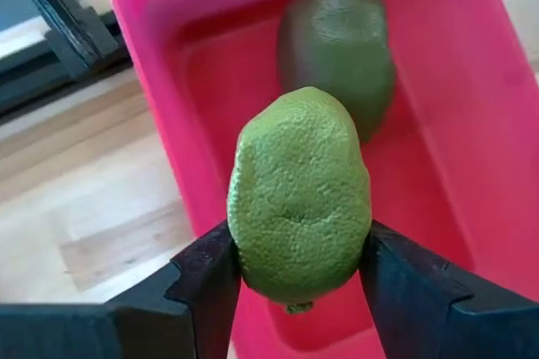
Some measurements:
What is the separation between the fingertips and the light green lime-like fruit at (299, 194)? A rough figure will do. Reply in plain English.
Distance is 3 cm.
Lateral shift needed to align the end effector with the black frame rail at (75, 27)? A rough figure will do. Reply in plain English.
It's 10 cm left.
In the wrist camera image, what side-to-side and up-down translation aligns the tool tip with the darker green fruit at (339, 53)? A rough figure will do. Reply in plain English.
Go 2 cm right and 5 cm up.
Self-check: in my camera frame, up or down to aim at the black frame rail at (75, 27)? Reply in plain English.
Looks like up.
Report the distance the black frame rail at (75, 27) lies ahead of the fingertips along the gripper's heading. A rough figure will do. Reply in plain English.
Roughly 7 cm ahead of the tips.
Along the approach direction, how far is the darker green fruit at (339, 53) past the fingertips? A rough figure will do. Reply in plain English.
5 cm in the pointing direction.
